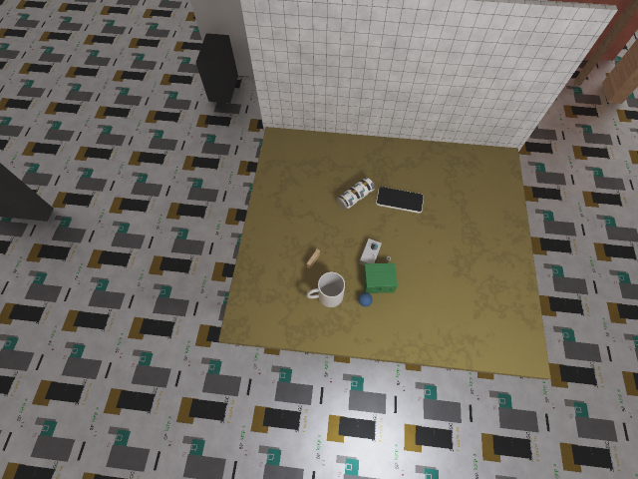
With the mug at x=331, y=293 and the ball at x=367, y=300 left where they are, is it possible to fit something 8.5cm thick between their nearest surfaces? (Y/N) N
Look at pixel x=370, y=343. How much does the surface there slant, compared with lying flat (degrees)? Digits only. 0
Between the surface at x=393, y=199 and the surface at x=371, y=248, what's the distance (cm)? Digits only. 22.0
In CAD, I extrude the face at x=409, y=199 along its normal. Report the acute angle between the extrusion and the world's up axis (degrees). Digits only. 0
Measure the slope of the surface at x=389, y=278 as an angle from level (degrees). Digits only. 0
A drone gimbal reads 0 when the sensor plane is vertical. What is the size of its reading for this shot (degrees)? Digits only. 64
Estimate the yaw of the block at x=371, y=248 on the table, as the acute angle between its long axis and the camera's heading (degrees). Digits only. 22
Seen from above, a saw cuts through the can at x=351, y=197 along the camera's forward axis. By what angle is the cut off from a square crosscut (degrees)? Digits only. 40
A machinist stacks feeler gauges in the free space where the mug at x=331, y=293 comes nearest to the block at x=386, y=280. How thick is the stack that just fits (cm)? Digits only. 6.7
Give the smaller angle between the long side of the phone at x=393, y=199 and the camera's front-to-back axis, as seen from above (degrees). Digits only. 77
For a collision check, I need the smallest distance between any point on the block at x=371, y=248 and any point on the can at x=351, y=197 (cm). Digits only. 12.9
